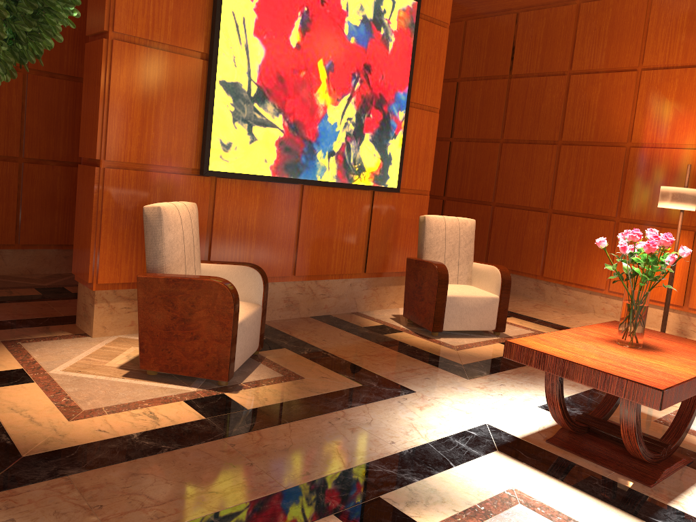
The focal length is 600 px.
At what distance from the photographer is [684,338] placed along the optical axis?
332 centimetres

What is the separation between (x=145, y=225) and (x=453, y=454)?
6.68 feet

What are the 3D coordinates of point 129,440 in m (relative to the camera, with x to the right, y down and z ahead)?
(-0.95, 0.88, 2.61)

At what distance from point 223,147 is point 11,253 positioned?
8.82ft

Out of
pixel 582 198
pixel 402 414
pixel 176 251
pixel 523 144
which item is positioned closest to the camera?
pixel 402 414

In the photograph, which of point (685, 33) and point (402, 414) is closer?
point (402, 414)

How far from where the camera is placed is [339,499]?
231 centimetres

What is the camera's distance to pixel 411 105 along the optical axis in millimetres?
5608

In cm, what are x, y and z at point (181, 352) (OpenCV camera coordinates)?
(-91, 64, 332)

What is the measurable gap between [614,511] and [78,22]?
18.8ft

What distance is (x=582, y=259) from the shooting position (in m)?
6.79

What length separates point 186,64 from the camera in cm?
409

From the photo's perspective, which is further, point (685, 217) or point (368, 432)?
point (685, 217)

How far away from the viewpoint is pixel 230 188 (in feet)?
14.6

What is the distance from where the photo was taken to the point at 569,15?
6.93 m

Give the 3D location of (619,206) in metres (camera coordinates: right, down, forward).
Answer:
(2.93, -0.33, 6.50)

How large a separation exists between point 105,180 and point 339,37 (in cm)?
217

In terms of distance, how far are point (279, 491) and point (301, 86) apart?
3.17 metres

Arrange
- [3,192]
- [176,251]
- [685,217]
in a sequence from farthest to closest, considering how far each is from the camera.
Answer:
[685,217]
[3,192]
[176,251]

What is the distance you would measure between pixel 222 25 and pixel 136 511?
317 centimetres

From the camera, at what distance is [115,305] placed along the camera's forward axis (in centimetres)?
404

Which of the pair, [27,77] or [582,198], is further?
[582,198]

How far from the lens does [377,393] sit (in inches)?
137
